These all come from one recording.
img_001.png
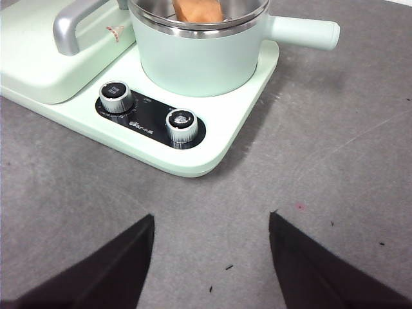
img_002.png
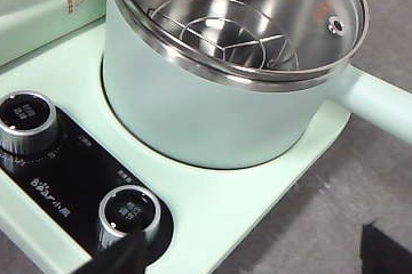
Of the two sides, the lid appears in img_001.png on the left.
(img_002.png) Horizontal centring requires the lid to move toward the left.
